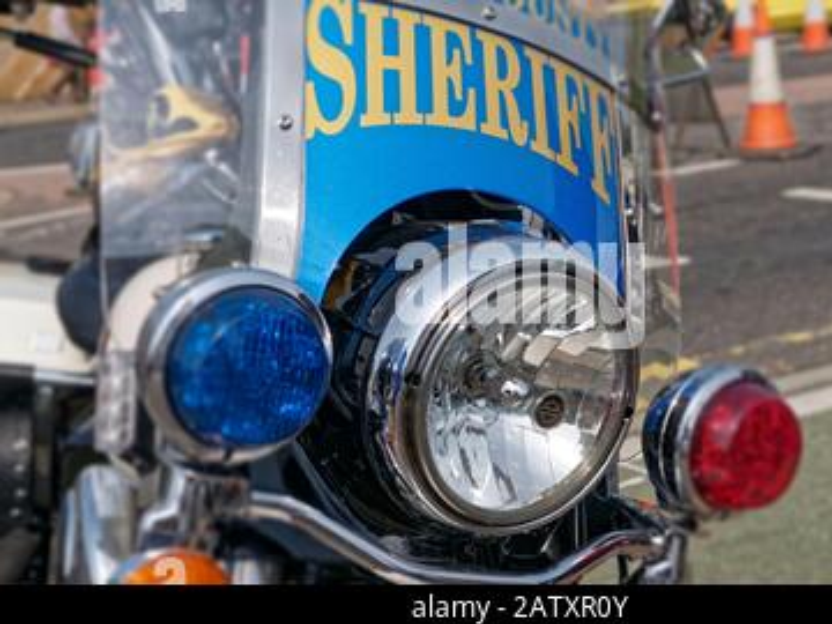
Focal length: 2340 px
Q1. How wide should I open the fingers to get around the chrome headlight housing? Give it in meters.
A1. 0.21 m

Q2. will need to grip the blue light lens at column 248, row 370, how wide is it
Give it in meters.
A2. 0.11 m

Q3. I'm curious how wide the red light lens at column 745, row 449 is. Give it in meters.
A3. 0.09 m

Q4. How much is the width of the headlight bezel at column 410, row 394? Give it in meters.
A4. 0.20 m

